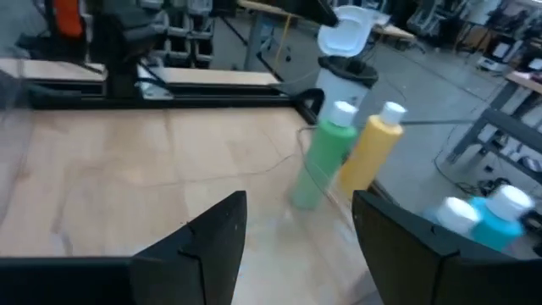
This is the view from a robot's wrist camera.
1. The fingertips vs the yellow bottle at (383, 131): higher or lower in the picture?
Lower.
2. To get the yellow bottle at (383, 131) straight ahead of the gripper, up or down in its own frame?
Down.
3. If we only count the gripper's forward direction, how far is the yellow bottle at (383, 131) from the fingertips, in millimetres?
266 mm.
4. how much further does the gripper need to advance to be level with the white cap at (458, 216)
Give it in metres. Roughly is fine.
0.10 m.
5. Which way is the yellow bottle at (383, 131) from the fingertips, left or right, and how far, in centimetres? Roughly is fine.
Right: 14 cm.
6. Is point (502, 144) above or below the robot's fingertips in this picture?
Above.
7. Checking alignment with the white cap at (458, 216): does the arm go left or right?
Right.
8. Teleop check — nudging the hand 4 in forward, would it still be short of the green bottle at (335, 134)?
Yes.
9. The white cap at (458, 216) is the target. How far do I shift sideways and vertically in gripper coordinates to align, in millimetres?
Right: 148 mm / down: 76 mm.
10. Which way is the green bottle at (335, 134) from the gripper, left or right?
Right.
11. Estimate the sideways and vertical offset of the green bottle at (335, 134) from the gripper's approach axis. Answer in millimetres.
Right: 66 mm / down: 39 mm.
